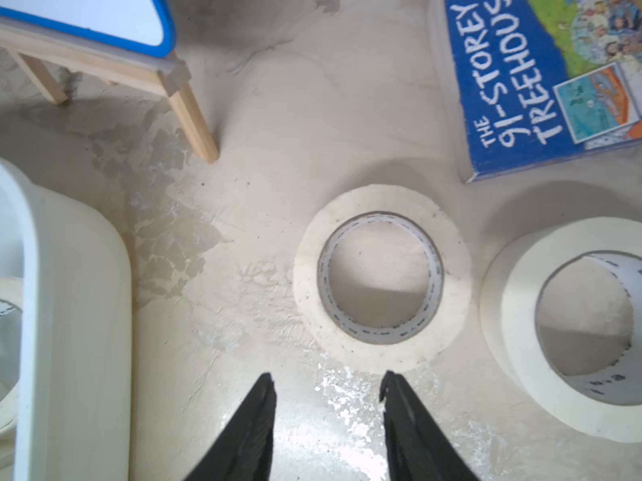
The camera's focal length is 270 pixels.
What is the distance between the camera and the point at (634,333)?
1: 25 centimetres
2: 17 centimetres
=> 2
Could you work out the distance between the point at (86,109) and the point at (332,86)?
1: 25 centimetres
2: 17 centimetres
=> 1
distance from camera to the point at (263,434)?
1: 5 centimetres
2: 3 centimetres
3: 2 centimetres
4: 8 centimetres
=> 4
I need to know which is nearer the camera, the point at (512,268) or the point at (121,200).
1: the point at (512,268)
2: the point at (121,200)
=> 1
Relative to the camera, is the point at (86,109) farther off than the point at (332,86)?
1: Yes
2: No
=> 1
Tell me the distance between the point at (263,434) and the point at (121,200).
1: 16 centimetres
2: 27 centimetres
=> 2
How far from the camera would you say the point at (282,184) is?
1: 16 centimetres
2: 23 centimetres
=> 2
